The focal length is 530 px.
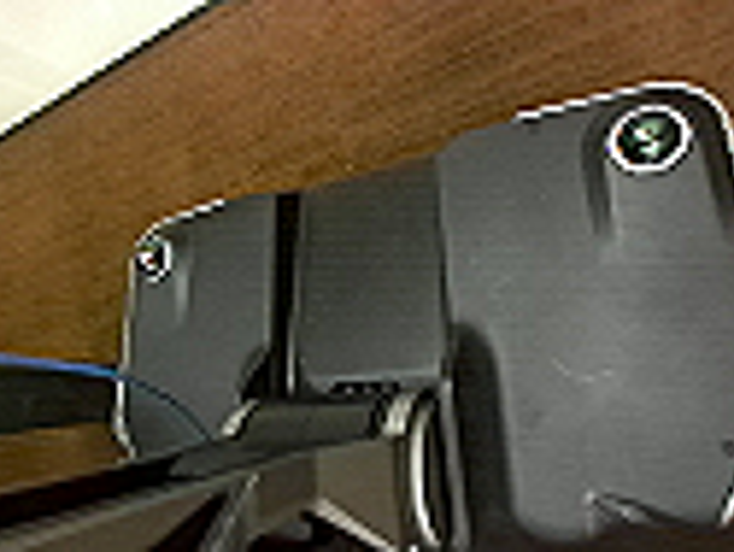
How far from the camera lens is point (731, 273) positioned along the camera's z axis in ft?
1.275

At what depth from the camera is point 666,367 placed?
1.295ft

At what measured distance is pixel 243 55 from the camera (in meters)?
0.829

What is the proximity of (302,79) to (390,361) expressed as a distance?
1.554 feet

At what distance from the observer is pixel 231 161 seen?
81.0cm

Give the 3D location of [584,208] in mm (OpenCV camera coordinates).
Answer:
(178, -56, 440)

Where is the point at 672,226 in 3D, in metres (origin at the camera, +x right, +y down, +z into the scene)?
(0.232, -0.038, 0.411)

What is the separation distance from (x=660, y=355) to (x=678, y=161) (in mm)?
149

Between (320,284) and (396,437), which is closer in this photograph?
(396,437)

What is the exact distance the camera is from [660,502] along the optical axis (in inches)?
14.81

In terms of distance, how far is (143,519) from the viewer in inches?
7.76

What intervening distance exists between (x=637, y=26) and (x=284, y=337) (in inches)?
19.96

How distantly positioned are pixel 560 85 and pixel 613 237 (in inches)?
10.87

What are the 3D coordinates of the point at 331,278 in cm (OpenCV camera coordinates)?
(-3.9, 0.3, 57.9)

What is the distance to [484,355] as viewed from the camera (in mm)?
442

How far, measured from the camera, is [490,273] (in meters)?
0.459

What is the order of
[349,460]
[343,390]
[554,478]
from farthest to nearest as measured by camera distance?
[343,390]
[554,478]
[349,460]

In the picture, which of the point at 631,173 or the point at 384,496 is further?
the point at 631,173

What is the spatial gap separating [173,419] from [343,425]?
0.952 feet

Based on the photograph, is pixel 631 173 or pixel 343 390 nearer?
pixel 631 173

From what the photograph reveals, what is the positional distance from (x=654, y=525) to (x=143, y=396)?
0.525 m

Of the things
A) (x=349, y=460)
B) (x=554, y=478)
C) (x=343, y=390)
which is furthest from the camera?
(x=343, y=390)

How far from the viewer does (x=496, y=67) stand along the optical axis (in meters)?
0.667
